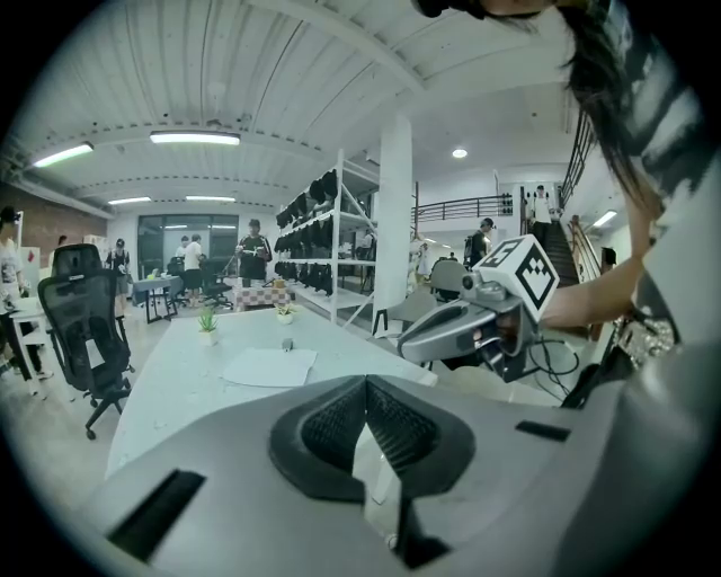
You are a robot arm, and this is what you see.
Q1. What's the camera's distance to the spot at (278, 310)?
Options: 0.6 meters | 1.0 meters
A1. 0.6 meters

Q2. Between the spot at (247, 194) and the spot at (385, 271), which is nearer the lens?
Options: the spot at (385, 271) | the spot at (247, 194)
A2. the spot at (385, 271)

Q3. the depth at the spot at (268, 314)?
Options: 0.7 meters | 0.4 meters
A3. 0.7 meters

Q4. does the camera sit more than 2.7 meters from the spot at (368, 257)
Options: No | Yes
A4. No

Q5. At what distance from the camera does the spot at (329, 369) appear?
Options: 0.3 meters | 0.4 meters
A5. 0.4 meters

Q6. What's the camera's distance to the spot at (344, 305)?
Options: 1.6 meters | 1.0 meters
A6. 1.6 meters

